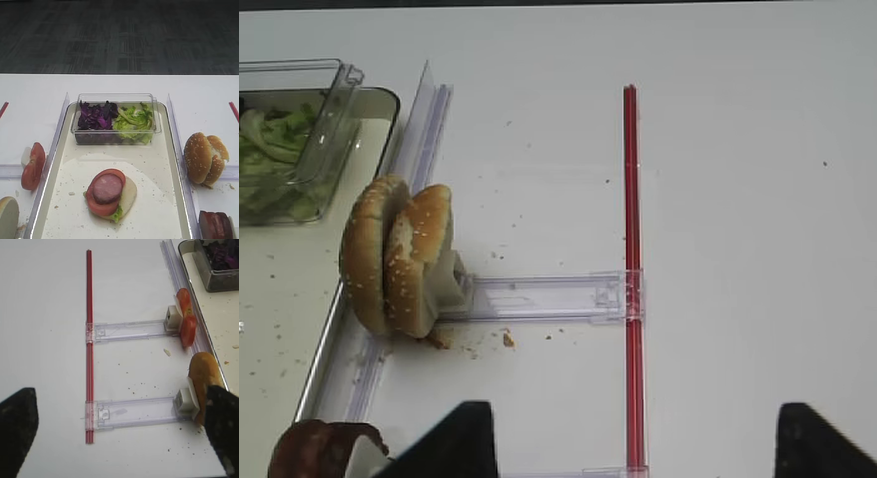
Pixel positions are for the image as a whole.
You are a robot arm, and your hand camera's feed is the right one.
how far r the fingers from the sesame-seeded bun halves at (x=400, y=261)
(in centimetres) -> 24.9 cm
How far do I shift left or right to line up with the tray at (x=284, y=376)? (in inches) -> 8.4 in to the left
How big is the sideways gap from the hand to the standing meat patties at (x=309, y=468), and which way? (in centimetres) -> 14.6 cm to the left
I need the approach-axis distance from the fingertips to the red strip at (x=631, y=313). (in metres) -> 0.265 m
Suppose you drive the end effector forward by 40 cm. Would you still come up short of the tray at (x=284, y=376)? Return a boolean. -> false
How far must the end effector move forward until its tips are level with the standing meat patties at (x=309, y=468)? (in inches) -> 5.0 in
